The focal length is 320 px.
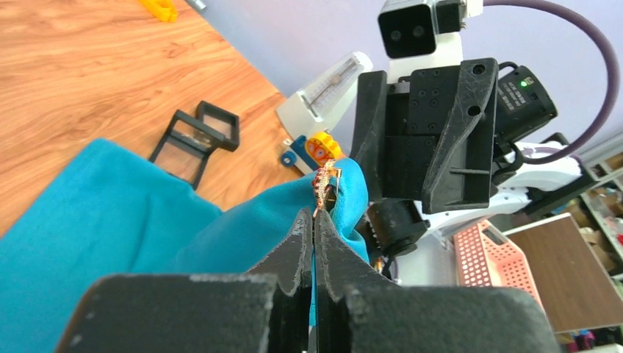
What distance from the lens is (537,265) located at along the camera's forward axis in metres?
3.128

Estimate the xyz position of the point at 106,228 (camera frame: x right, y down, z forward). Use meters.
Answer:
(-0.227, 0.052, 0.339)

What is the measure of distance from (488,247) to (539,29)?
56.3cm

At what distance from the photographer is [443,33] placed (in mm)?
247

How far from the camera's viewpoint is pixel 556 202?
0.490 m

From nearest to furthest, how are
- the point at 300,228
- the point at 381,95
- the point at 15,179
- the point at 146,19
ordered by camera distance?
the point at 300,228
the point at 381,95
the point at 15,179
the point at 146,19

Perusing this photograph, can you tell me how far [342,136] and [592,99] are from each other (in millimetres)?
507

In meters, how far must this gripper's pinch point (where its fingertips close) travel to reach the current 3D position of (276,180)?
0.410

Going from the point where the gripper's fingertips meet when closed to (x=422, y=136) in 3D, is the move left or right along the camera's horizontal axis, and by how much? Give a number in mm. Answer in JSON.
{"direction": "right", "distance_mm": 81}

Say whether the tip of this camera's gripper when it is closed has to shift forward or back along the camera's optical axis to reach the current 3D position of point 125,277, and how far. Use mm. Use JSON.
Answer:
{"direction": "back", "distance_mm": 114}

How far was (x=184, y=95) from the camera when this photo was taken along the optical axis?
1.716 feet

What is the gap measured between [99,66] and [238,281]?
0.538m

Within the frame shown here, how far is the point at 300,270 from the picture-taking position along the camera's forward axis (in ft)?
0.266

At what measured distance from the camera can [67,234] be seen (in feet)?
1.025

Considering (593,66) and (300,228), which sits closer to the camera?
(300,228)

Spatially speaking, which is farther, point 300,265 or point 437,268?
point 437,268

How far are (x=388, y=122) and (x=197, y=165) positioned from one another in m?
0.307

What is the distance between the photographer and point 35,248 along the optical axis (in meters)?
0.291

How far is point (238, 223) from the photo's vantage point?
7.56 inches

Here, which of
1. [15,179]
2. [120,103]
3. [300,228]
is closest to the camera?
[300,228]

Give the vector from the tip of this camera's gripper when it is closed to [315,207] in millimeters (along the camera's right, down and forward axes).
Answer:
(0, -3, 20)

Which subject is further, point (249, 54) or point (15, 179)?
point (249, 54)

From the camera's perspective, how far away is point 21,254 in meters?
0.282

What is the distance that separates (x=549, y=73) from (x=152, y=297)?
2.504 ft

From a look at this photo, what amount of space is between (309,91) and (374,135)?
1.399ft

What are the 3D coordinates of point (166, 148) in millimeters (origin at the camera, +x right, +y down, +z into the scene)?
(-211, -44, 442)

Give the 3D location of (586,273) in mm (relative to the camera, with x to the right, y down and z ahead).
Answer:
(2426, 842, 2828)
